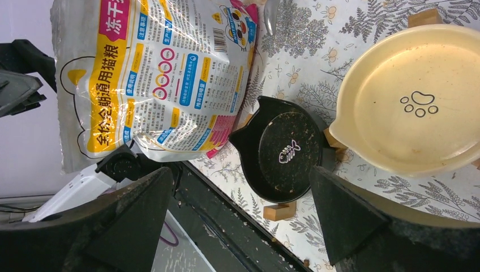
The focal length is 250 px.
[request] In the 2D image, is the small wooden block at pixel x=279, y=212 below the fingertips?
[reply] yes
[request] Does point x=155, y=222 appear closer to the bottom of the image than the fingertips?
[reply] yes
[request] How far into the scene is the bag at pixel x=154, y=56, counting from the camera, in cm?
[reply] 30.5 centimeters
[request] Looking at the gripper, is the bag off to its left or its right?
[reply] left
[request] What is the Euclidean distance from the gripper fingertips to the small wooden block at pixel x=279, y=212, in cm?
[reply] 18.7 centimeters
